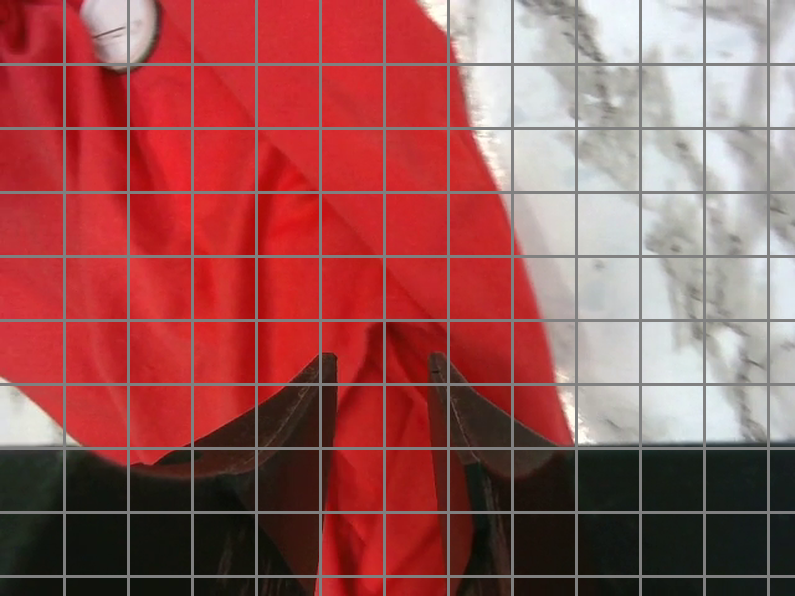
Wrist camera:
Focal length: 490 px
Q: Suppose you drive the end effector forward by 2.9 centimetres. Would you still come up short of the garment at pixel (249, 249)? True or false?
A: True
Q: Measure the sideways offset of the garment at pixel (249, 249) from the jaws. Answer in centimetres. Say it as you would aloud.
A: Left six centimetres
